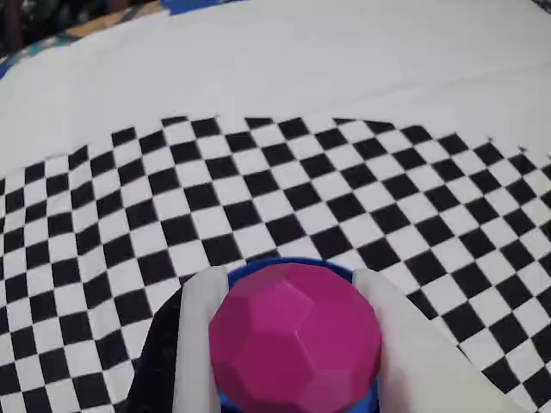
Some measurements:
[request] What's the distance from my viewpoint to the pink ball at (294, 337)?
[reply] 0.08 metres
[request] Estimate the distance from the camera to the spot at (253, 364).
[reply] 0.08 metres
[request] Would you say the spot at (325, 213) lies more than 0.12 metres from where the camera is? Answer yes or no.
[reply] yes
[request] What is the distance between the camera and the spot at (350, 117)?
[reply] 0.35 metres
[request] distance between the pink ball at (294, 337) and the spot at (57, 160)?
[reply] 0.31 metres
